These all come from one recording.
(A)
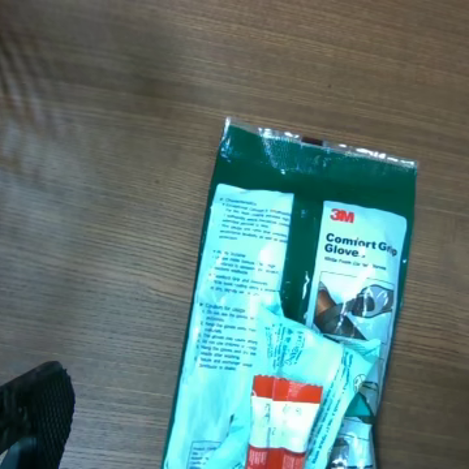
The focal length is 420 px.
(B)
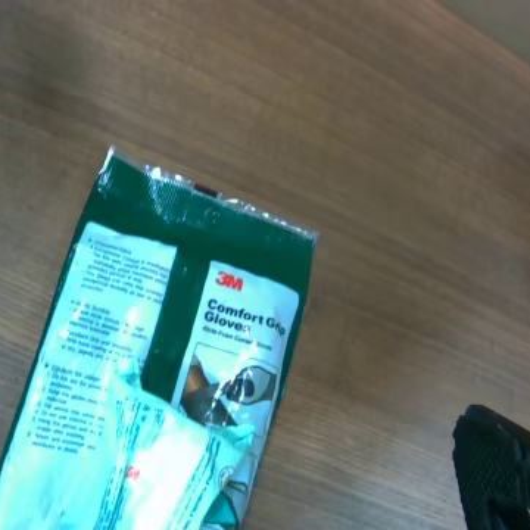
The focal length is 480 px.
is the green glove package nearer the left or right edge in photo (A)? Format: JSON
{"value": "right"}
